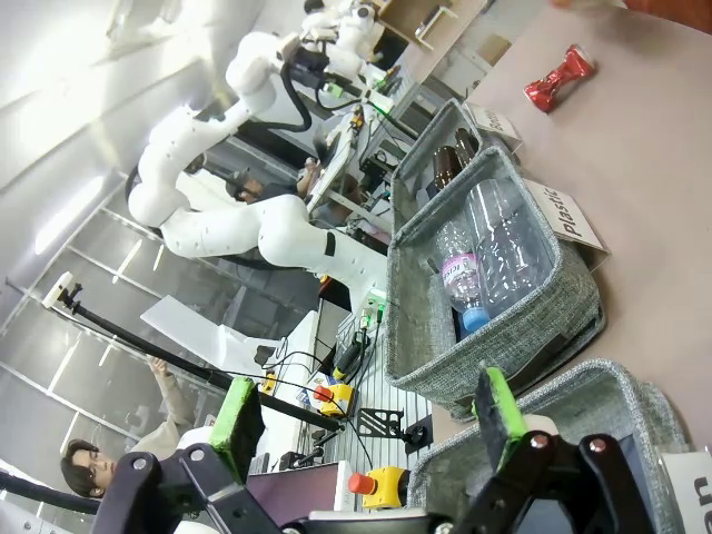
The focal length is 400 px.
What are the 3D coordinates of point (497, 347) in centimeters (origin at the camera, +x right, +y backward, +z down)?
(12.6, -34.0, 6.4)

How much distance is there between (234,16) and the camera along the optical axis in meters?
3.916

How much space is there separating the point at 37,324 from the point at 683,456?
3.917m

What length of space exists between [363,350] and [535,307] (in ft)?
2.555

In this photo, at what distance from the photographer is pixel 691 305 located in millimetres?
252

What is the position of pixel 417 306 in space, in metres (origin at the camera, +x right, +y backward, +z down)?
(0.084, -0.540, 0.042)

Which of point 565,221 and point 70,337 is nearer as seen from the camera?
point 565,221

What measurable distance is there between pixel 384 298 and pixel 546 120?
22.60 inches

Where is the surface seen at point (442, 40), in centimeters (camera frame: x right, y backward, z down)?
(48.9, -199.3, -132.4)

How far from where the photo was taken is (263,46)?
0.874m

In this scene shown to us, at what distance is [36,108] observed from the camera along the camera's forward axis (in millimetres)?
2137

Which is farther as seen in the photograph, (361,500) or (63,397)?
(63,397)

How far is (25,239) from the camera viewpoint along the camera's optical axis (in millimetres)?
2687

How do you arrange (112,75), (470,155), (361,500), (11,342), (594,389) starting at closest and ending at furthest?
(594,389)
(470,155)
(361,500)
(11,342)
(112,75)

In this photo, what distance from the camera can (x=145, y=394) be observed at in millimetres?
3105

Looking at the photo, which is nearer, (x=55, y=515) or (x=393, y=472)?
(x=393, y=472)

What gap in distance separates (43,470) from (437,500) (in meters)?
3.360

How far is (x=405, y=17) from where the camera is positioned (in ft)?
6.993

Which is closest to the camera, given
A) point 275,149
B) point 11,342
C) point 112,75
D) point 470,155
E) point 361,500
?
point 470,155

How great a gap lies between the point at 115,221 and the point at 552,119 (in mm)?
4238

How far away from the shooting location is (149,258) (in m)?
3.776

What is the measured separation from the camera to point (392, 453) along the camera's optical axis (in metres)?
0.755

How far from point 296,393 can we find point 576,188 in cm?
91.6
